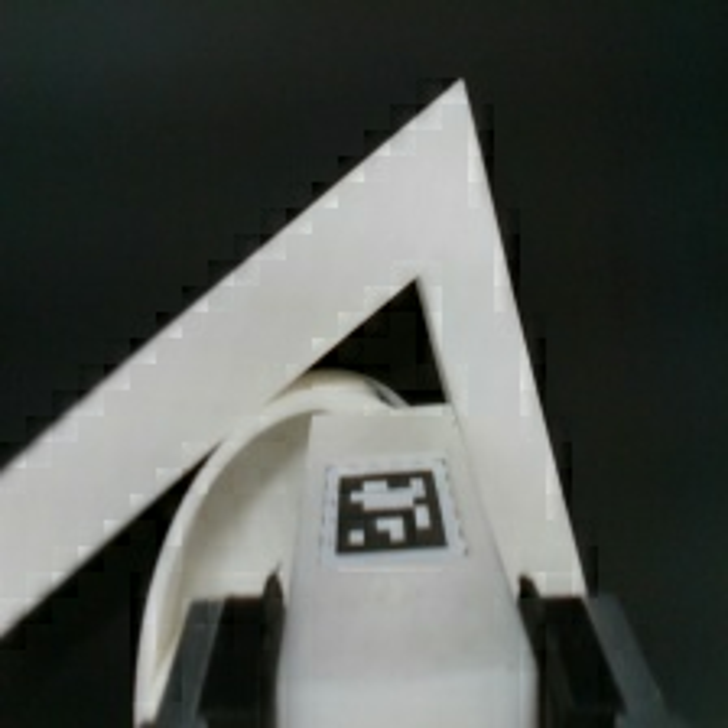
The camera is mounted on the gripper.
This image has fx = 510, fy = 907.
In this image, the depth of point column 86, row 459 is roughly 13.3 cm.
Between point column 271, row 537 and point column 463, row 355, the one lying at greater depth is point column 271, row 537.
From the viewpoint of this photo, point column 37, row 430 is 16.1 cm away.
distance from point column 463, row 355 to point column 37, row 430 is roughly 13.1 cm
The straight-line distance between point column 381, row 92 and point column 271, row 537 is 8.4 cm.
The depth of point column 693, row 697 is 17.5 cm.
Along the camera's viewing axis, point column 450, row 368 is 13.2 cm out.
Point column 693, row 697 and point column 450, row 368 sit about 11.8 cm from each other.
